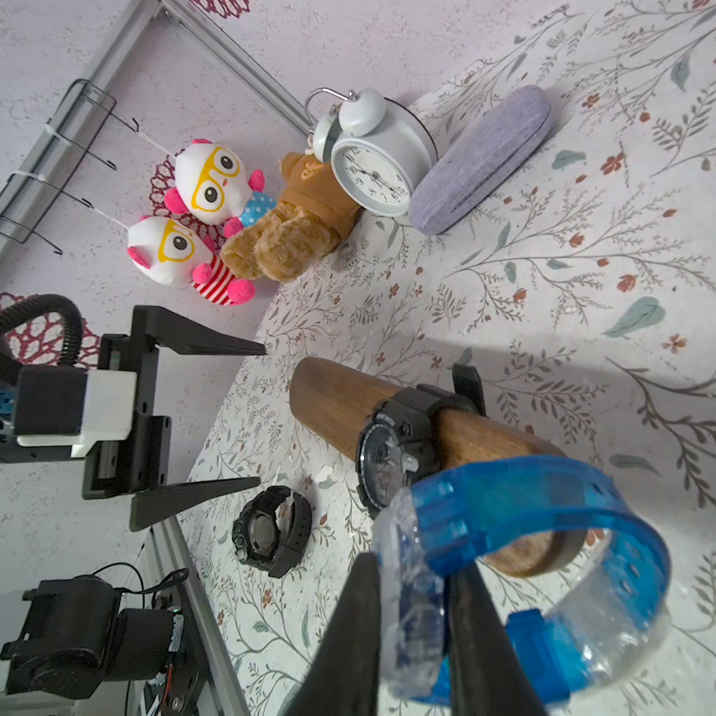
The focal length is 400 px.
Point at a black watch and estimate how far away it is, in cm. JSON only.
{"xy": [273, 553], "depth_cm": 39.3}
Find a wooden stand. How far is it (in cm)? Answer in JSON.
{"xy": [484, 436], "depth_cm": 17.3}
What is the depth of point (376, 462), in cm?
19.1
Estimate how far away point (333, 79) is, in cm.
69.8
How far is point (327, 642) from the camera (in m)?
0.07
